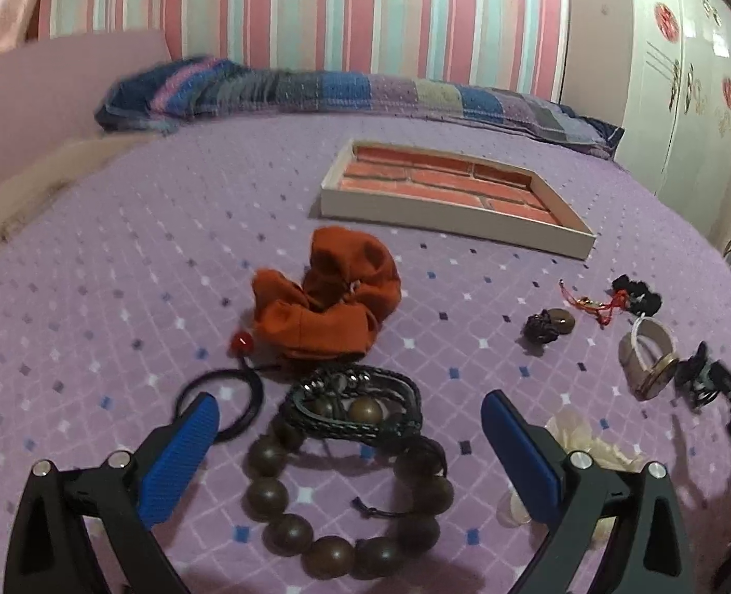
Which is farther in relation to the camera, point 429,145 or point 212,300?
point 429,145

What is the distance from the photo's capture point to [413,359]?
0.650ft

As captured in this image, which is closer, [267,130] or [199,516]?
[199,516]

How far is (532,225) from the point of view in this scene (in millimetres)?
313

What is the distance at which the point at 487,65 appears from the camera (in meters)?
1.304

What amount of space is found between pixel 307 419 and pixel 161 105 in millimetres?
1317

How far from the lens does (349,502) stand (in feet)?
0.416

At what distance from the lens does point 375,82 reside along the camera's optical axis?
36.62 inches

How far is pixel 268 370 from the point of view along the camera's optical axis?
17.9cm

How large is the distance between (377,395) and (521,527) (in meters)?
0.108

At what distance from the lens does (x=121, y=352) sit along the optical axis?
0.171 metres

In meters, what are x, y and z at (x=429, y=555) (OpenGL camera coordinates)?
(0.031, -0.116, -0.107)

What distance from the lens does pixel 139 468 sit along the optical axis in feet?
0.188

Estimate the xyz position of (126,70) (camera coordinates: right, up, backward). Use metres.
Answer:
(-1.056, 1.033, -0.853)

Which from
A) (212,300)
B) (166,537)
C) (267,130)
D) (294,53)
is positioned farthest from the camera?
(294,53)

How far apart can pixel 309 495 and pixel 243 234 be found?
25.3cm

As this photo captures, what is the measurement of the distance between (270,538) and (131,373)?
13.6 centimetres

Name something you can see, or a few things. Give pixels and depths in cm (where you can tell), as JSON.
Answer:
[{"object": "orange scrunchie", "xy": [332, 301], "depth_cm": 19.0}, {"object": "purple bedspread", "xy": [88, 296], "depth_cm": 20.8}, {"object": "small red bead", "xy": [242, 343], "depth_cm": 18.1}, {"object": "black braided bracelet", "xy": [355, 410]}, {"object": "cream scrunchie", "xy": [592, 446]}, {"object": "wooden bead bracelet", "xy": [348, 509]}]
